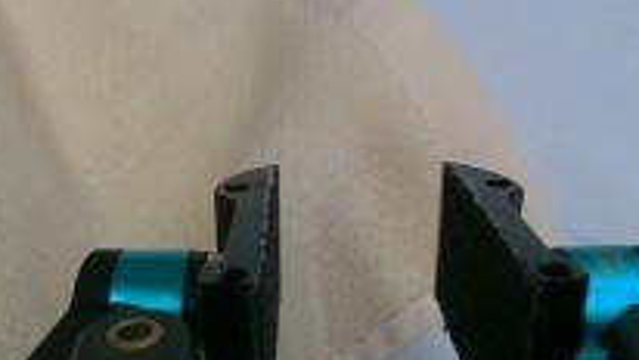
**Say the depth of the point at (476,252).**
It's 9.2 centimetres away.

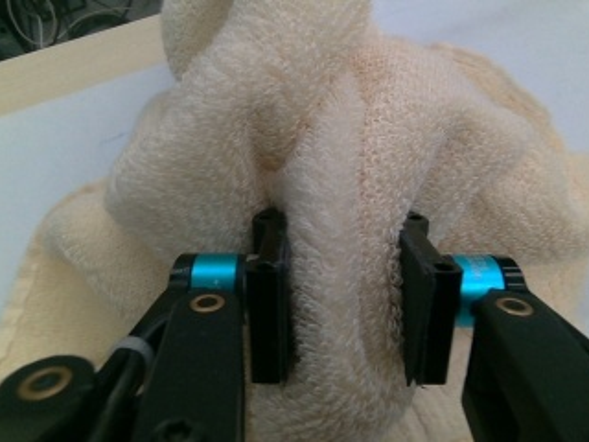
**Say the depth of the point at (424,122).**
It's 10.4 centimetres away.

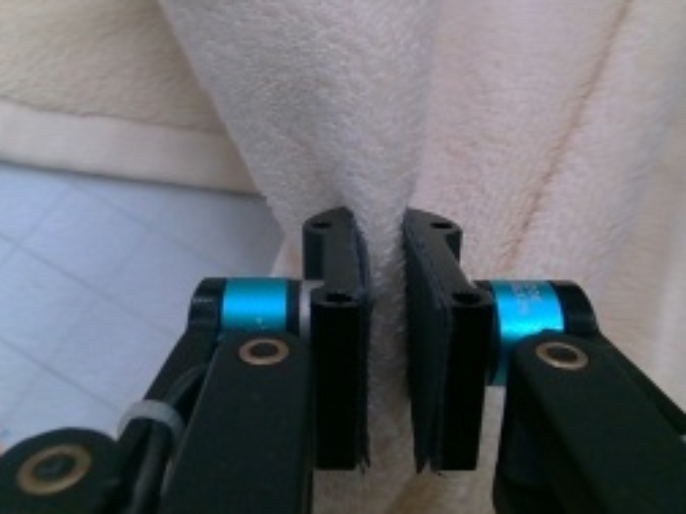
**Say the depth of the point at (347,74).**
It's 11.8 centimetres away.

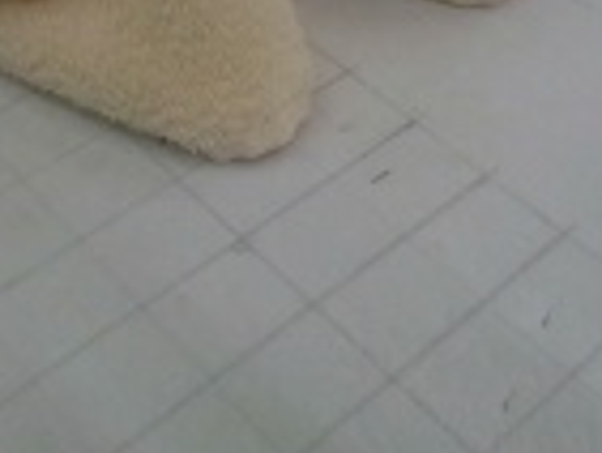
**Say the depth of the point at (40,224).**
It's 17.6 centimetres away.

